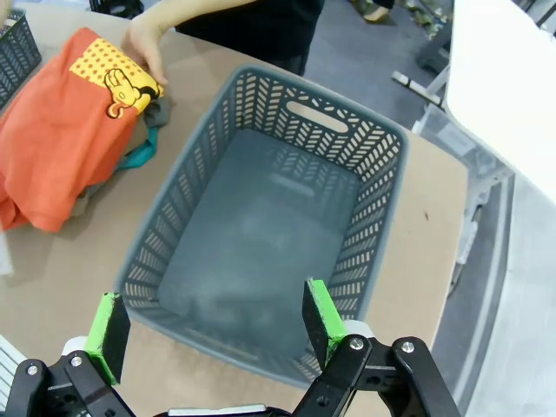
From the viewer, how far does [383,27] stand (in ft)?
6.136

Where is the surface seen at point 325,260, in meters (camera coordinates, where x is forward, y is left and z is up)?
(0.403, -0.061, -0.058)

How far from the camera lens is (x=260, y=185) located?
0.421 m

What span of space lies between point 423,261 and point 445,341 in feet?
3.755

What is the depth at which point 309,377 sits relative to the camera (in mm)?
270

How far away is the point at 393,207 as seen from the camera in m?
0.306

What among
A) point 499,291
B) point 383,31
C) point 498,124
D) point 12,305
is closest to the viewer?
point 12,305

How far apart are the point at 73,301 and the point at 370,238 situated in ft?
1.239

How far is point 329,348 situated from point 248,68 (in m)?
0.323

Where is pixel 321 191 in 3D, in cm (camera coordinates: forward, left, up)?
(43.0, -5.8, 3.3)

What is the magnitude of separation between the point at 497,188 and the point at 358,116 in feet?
5.688

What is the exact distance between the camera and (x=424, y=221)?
0.446 m

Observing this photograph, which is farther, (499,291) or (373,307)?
(499,291)

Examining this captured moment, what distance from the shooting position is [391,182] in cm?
33.1

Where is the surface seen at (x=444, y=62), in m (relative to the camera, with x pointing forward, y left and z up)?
(1.698, -1.088, 1.005)

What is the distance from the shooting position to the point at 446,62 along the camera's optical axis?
1701 mm

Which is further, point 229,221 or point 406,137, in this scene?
point 229,221

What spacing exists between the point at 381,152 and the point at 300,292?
0.669 feet

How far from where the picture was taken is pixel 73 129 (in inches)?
12.06

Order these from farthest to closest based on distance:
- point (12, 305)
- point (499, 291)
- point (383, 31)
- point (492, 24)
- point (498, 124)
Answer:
point (383, 31) > point (499, 291) > point (492, 24) > point (498, 124) > point (12, 305)

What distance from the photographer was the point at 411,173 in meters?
0.467

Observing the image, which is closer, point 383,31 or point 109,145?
point 109,145

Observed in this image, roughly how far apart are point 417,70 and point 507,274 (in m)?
1.371
